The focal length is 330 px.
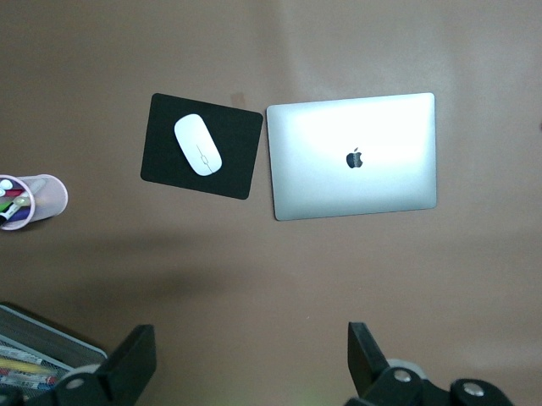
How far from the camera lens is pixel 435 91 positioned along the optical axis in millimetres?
586

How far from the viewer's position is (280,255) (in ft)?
2.061

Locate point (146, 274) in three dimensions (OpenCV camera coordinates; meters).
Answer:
(-0.248, 0.132, 0.636)

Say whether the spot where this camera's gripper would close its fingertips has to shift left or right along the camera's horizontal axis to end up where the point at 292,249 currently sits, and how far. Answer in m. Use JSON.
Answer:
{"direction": "right", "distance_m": 0.046}

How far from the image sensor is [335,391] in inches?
26.08

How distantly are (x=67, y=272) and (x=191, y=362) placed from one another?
30.3 cm

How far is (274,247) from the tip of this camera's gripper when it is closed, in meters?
0.462

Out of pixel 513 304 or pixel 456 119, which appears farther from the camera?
pixel 513 304

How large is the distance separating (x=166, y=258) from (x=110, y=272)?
11.5 centimetres

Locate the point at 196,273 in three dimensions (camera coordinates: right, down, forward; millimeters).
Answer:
(-150, 130, 634)

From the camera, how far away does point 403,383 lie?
100 millimetres

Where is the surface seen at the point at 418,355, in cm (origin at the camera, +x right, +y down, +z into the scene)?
(28.9, 29.8, 64.9)

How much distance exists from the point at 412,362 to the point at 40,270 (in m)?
0.758

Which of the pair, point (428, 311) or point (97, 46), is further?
point (428, 311)

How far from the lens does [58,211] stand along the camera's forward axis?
0.611 m

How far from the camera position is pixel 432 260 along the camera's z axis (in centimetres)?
62.6

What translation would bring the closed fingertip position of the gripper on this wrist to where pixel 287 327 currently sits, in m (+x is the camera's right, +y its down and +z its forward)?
(0.038, 0.177, 0.482)

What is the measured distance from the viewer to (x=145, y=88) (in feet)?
1.937

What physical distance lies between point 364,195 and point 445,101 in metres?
0.221

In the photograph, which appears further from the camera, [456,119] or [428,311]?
[428,311]

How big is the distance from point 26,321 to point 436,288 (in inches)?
30.89

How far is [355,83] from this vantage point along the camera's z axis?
0.586 meters

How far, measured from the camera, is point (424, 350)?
648 mm

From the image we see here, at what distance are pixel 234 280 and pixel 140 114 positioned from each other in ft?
1.166

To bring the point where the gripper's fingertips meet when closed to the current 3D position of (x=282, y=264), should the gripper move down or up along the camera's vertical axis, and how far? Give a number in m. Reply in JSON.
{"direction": "down", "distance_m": 0.049}
